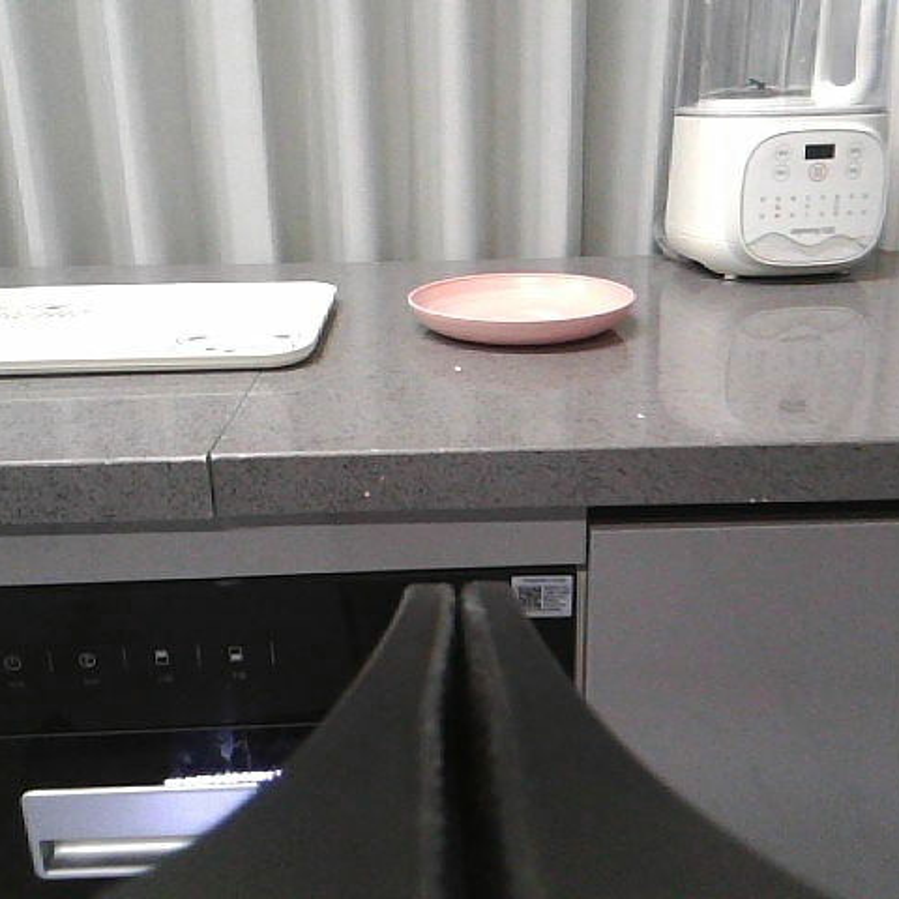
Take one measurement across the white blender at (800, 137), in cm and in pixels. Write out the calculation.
Real span ≈ 21.2 cm
Edges: (672, 136), (884, 139)
Span in the image = √((884 - 672)² + (139 - 136)²) = 212 px
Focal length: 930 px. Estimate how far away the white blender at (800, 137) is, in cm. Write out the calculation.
Distance from the camera = focal length × real span / span in the image = 930 × 21.2 / 212 = 93.0 cm
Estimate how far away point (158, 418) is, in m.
0.610
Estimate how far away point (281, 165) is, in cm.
112.9
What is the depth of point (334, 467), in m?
0.550
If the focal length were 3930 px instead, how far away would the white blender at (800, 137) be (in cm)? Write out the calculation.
Distance from the camera = focal length × real span / span in the image = 3930 × 21.2 / 212 = 393.0 cm
